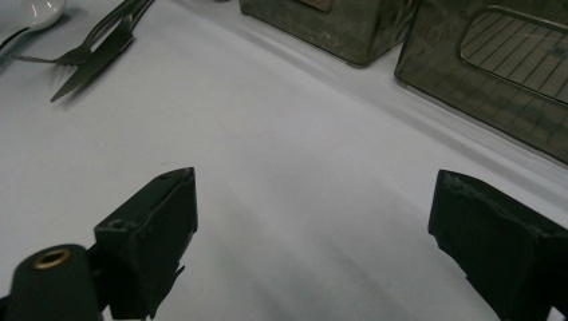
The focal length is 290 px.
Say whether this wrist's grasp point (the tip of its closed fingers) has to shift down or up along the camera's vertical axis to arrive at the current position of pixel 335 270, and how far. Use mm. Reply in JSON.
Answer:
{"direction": "down", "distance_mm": 41}

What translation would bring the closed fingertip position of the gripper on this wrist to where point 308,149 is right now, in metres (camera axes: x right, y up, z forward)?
(0.006, 0.013, 0.057)

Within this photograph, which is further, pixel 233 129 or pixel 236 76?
pixel 236 76

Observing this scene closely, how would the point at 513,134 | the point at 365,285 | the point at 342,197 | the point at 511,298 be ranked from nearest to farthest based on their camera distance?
the point at 511,298, the point at 365,285, the point at 342,197, the point at 513,134

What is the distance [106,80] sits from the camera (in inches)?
8.52

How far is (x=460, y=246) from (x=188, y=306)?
0.328 ft

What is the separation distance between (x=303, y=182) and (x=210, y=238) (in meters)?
0.054

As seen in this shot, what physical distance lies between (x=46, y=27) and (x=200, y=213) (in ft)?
0.884

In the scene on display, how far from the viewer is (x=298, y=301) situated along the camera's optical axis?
0.116m

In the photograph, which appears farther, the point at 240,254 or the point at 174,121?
the point at 174,121

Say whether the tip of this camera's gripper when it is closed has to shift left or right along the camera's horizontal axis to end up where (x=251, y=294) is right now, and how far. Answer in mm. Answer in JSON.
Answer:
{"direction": "left", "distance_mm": 22}

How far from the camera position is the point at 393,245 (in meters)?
0.131

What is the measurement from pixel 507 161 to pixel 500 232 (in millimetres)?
122

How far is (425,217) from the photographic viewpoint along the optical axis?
0.456 feet

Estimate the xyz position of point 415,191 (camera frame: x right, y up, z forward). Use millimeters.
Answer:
(68, -16, 149)

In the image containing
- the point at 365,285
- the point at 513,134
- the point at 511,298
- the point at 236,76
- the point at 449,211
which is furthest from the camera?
the point at 236,76

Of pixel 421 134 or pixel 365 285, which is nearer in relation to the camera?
pixel 365 285

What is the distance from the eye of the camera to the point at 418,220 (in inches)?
5.45

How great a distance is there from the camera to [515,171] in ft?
0.513

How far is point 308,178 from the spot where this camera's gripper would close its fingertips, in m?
0.043

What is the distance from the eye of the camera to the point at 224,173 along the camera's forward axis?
159mm

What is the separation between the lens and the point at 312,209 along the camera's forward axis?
143 mm

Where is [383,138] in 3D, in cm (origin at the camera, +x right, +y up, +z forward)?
(6.0, 1.3, 17.3)

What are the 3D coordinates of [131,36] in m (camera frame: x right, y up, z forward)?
(-0.131, 0.107, 0.250)

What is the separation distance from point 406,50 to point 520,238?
0.158 meters

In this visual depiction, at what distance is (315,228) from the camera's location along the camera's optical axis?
137mm
